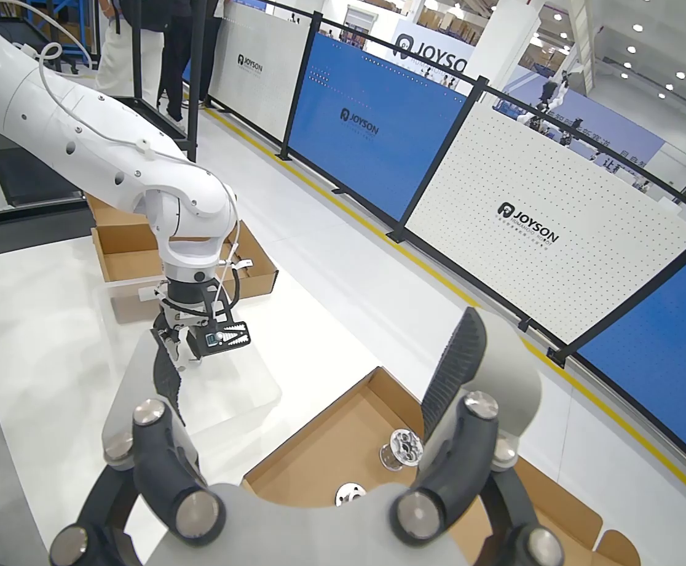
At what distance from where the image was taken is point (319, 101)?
2379 mm

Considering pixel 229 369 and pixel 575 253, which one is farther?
pixel 575 253

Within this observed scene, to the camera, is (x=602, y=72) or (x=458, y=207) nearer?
(x=458, y=207)

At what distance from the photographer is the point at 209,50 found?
283.1 cm

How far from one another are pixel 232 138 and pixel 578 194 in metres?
2.744

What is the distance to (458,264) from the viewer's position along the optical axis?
2.046 meters

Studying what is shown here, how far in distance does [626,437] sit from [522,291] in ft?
3.138

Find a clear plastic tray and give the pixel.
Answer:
(230, 391)

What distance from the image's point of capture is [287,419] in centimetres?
47.5

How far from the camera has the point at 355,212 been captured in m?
2.458

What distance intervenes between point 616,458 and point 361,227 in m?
1.991

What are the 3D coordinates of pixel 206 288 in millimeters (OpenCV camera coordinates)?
(-191, 12, 401)

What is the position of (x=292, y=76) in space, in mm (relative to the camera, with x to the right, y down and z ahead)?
(-416, -1677, 2449)

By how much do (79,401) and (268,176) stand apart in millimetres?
2321

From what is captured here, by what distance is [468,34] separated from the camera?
12.452 feet

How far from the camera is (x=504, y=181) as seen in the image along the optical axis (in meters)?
1.759

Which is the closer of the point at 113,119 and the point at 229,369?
the point at 113,119

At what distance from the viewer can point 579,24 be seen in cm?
317.0
